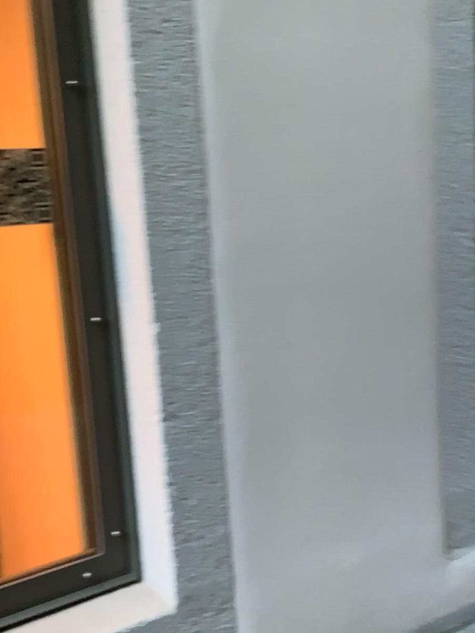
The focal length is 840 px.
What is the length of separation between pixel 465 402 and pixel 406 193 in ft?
1.93

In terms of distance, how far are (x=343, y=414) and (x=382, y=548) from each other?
0.38m

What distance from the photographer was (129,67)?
5.31 ft

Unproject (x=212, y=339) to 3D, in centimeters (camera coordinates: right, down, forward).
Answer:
(-5, 5, 175)

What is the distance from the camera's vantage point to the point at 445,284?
2125 millimetres

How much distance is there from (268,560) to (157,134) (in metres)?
0.96

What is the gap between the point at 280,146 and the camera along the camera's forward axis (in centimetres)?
181

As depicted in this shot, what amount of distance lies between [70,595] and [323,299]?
2.78 feet

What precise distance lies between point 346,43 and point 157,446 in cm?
98

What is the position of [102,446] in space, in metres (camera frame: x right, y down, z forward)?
(-0.29, 0.28, 1.83)

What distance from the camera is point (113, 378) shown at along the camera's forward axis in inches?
70.3

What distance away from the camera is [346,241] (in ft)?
6.36

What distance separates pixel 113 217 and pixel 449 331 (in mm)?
938

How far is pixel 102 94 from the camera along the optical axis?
1.66m

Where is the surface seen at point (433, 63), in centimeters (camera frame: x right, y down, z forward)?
(47, -61, 205)

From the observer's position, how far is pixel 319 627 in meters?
1.99

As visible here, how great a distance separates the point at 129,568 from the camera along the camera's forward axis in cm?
184

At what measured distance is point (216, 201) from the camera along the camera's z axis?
173cm
